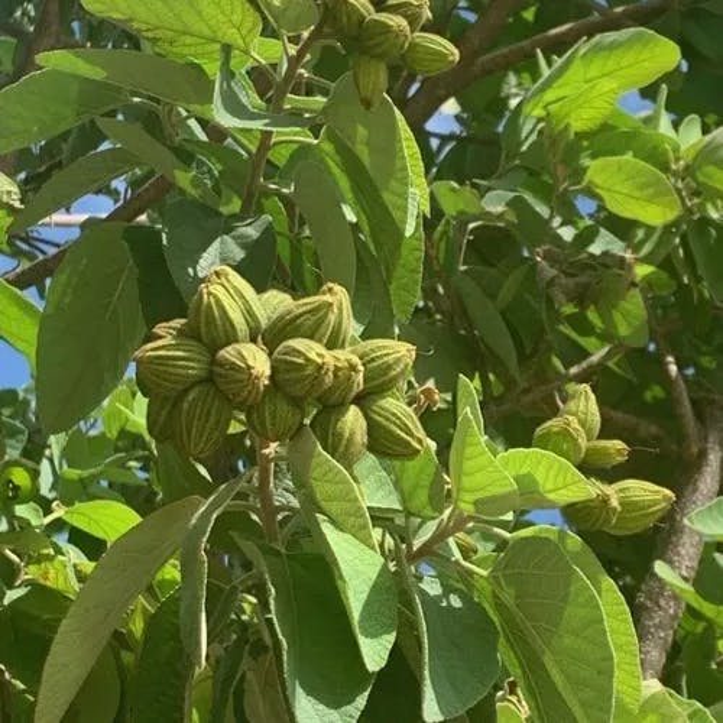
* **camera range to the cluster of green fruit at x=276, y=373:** 39 inches
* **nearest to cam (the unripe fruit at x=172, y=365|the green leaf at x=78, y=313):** the unripe fruit
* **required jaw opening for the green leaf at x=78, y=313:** 2 inches
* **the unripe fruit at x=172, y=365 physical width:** 1 inch
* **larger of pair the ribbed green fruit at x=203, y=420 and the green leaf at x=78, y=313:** the green leaf
